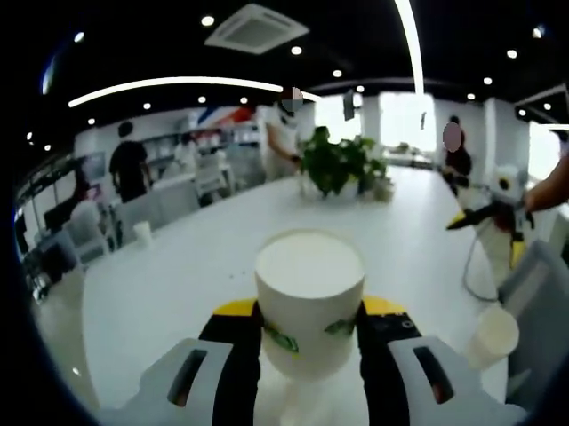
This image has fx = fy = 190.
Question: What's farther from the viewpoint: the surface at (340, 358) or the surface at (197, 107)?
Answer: the surface at (197, 107)

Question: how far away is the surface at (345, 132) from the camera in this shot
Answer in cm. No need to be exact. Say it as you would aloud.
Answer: four hundred ninety-three centimetres

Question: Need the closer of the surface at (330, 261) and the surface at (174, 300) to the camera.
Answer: the surface at (330, 261)

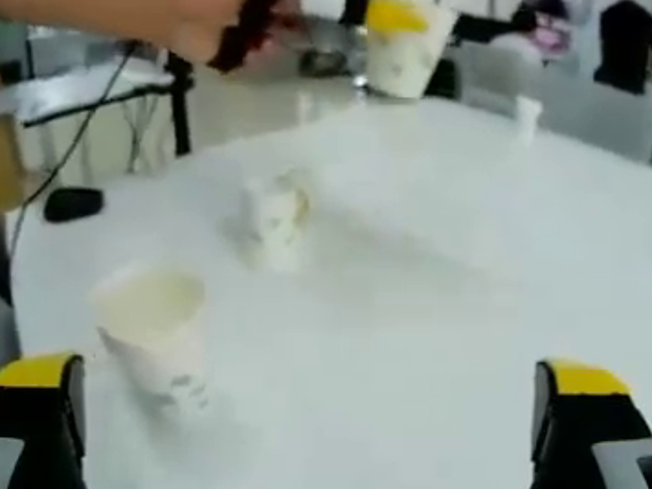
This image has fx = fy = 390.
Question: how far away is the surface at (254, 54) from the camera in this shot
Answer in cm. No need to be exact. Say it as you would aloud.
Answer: thirty centimetres

